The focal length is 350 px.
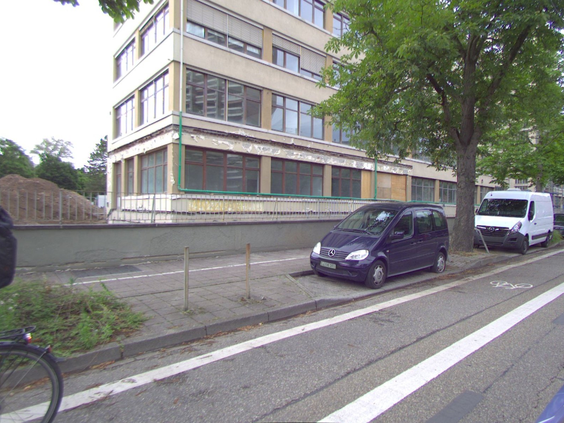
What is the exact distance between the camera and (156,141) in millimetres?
20159

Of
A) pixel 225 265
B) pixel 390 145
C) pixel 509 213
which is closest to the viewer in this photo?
pixel 225 265

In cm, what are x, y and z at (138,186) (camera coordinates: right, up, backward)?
(-934, 159, -2326)

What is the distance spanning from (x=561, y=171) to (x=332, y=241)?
2369cm

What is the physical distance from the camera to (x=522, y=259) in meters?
11.4

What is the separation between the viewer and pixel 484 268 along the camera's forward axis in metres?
9.65

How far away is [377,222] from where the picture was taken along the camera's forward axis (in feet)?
29.5

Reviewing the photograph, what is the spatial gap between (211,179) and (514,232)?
20.2m

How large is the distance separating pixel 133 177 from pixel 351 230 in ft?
65.3

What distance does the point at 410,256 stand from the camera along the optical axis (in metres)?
7.91

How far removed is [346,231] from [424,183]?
34.0 meters

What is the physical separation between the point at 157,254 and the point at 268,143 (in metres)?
14.8

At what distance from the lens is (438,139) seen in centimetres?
1329

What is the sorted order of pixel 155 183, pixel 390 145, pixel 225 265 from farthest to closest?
pixel 155 183
pixel 390 145
pixel 225 265

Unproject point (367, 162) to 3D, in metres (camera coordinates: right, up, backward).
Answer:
(7.25, 3.96, -29.19)

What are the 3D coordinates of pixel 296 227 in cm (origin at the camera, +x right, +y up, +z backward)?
(51, -54, -1203)

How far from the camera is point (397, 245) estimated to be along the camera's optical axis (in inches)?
298

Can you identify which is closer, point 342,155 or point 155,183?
point 155,183

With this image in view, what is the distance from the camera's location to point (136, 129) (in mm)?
22765

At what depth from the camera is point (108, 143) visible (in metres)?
28.3

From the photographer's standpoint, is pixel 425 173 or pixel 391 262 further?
pixel 425 173

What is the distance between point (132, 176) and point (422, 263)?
2142 cm

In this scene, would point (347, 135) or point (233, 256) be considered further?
point (347, 135)
